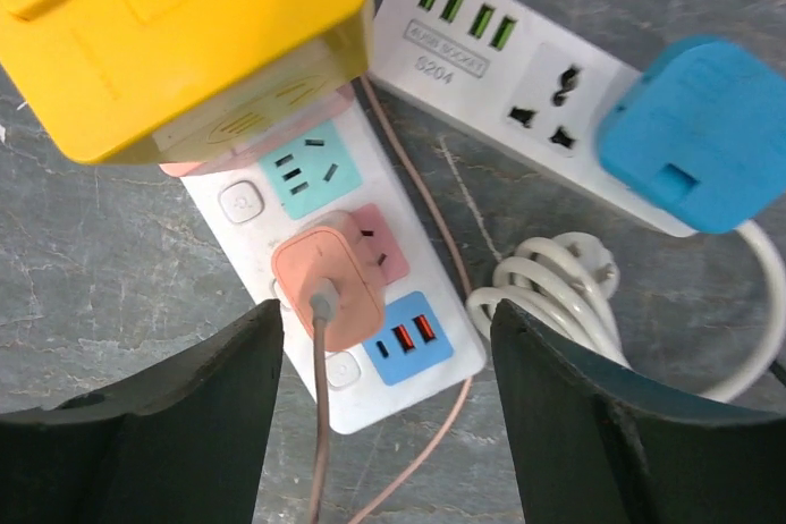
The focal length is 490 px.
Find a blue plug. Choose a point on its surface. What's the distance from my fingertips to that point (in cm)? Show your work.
Where the fingertips would meet: pixel (387, 308), depth ≈ 15.0 cm
Blue plug: pixel (717, 133), depth ≈ 16.9 cm
Forward = object depth - fingertip depth = 16.9 - 15.0 = 1.9 cm
Right of the fingertips ≈ 11.5 cm
Down from the fingertips ≈ -5.9 cm
Total distance = √(forward² + right² + down²) = √(1.9² + 11.5² + (-5.9)²) = 13.1 cm
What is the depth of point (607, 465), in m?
0.069
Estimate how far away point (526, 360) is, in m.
0.110
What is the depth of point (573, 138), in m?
0.196
